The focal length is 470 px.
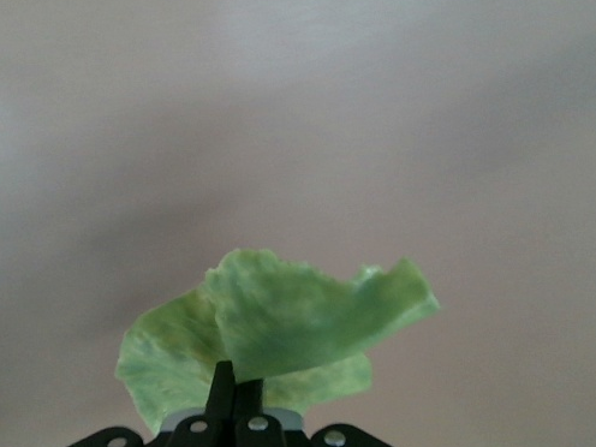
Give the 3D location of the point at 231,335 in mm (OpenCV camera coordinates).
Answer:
(-22, 37, 152)

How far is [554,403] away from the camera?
1.887ft

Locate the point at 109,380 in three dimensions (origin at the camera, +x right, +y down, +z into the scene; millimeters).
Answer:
(-208, 174, 505)

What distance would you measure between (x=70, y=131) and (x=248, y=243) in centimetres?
20.0

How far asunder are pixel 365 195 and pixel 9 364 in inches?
16.63

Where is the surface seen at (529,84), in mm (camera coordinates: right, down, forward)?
(219, -132, 450)

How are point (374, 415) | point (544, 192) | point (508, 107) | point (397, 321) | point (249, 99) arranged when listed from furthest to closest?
1. point (374, 415)
2. point (544, 192)
3. point (508, 107)
4. point (249, 99)
5. point (397, 321)

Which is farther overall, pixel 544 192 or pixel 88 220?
pixel 544 192

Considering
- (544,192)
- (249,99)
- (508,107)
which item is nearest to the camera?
(249,99)

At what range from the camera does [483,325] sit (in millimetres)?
530

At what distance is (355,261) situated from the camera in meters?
0.49

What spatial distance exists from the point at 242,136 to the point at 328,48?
11.2cm

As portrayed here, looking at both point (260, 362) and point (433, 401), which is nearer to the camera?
point (260, 362)

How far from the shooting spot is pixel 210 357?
164mm

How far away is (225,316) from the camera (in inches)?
6.04

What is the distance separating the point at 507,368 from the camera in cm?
55.2

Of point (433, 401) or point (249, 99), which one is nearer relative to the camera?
point (249, 99)

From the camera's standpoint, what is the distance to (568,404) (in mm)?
578

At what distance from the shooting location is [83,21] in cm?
39.1

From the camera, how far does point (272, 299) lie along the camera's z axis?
15.2cm

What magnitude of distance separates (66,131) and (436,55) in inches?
13.79

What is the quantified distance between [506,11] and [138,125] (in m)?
0.35

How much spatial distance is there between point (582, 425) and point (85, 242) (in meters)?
0.62
